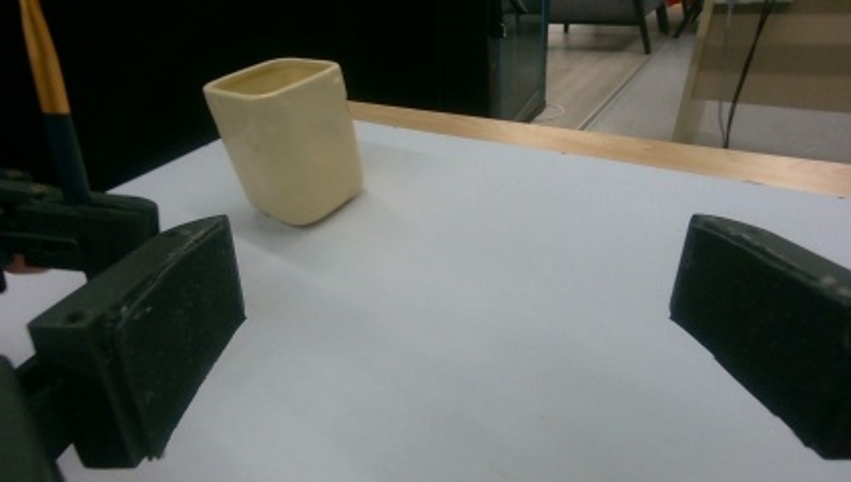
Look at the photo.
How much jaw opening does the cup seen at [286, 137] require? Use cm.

About 10.3cm across.

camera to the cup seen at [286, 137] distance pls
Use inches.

Roughly 12.0in from the viewpoint.

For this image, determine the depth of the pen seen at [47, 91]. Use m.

The pen seen at [47, 91] sits about 0.147m away.

